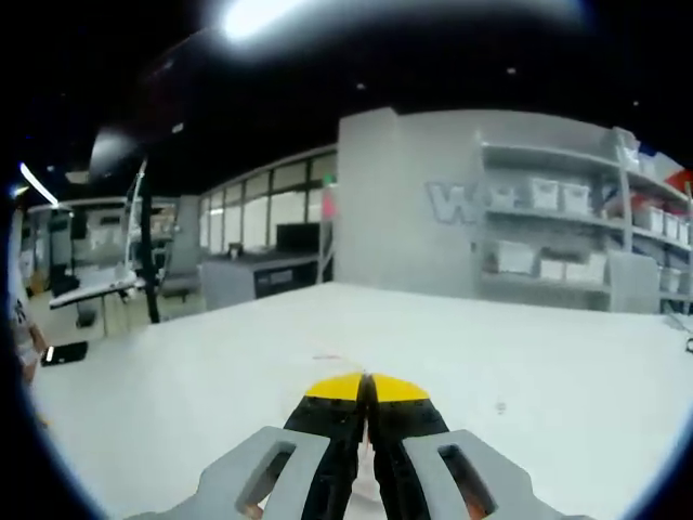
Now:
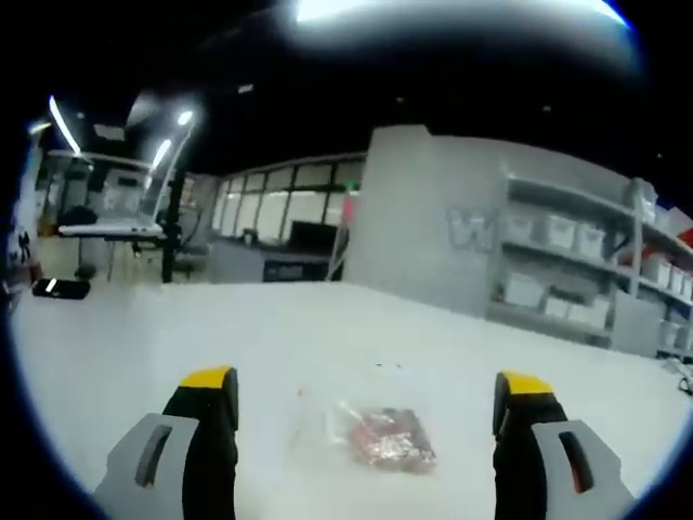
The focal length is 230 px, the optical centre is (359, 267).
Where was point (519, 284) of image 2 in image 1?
[510, 251]
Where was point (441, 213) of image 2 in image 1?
[420, 193]
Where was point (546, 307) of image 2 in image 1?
[541, 270]
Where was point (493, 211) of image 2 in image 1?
[473, 182]
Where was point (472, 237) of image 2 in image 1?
[457, 211]
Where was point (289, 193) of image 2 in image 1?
[269, 198]
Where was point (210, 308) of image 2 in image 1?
[194, 342]
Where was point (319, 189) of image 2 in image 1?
[298, 188]
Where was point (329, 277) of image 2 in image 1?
[321, 275]
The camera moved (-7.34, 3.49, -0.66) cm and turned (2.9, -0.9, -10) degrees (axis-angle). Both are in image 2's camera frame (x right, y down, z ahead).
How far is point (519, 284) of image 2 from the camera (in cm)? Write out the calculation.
Same point in image 1: (510, 251)
Lens distortion: too large to triangulate
Depth ~ 174.0 cm
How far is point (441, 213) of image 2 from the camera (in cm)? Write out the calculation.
Same point in image 1: (420, 193)
Lens distortion: small
Without the rotation = (420, 193) rotated by (-2.9, 0.9, 10) degrees = (434, 217)
Disparity in x = 434 - 441 = -7 px, too small to triangulate
Depth ~ 239.5 cm
